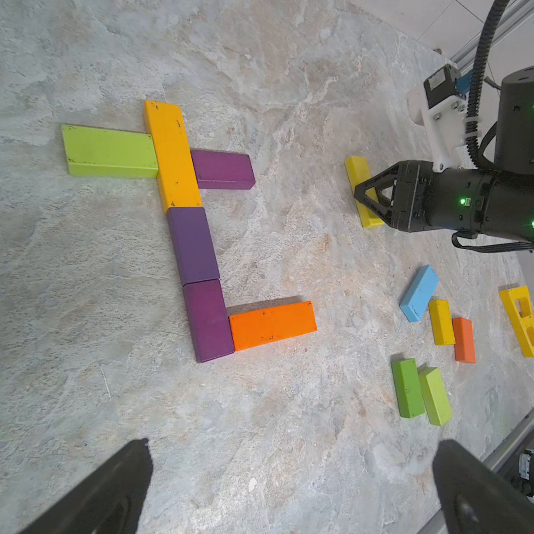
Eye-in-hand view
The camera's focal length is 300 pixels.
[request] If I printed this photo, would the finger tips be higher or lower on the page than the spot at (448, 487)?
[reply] higher
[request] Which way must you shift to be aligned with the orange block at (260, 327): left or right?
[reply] left
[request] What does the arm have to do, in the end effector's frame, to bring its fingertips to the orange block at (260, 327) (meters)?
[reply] 0.030 left / 0.061 down / 0.149 forward
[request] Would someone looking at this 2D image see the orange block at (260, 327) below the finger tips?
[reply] no
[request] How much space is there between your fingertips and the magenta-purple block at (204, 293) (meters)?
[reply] 0.163
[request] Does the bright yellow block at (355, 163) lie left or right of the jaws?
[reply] right
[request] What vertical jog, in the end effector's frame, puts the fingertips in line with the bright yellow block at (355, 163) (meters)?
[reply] 0.041 up
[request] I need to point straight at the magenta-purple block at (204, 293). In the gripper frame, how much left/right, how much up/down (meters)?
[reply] 0.072 left / 0.027 down
